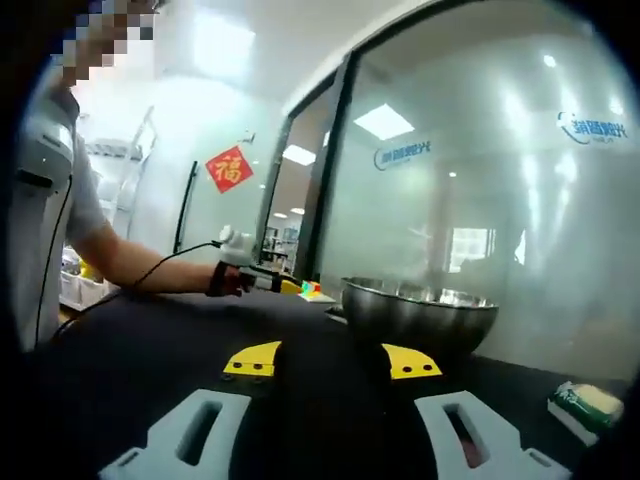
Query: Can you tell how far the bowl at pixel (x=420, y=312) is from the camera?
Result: It's about 8.5 inches away.
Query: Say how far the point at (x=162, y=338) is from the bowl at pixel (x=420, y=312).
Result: About 13.4 inches apart.
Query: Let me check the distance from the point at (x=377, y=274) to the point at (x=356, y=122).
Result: The distance is about 27.8 inches.
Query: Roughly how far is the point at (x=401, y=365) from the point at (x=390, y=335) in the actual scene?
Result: Roughly 7.0 inches.
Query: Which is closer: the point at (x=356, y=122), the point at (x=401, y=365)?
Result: Pretty sure it's the point at (x=401, y=365).
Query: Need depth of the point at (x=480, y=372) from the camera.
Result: Close to 9.7 inches.
